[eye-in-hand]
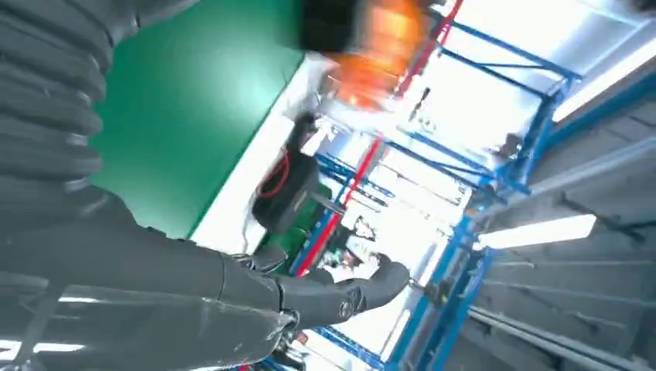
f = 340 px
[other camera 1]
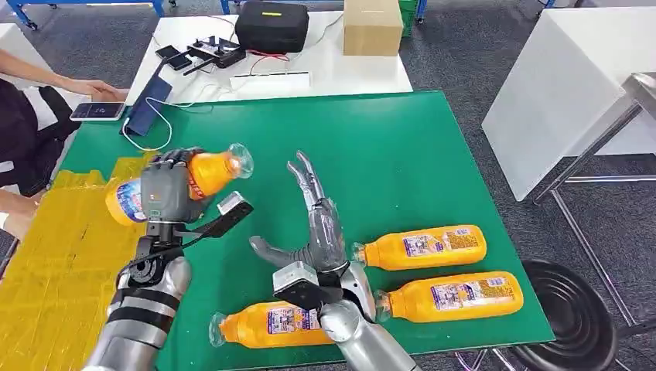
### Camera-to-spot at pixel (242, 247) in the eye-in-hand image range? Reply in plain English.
It's roughly 1.22 m from the lens.

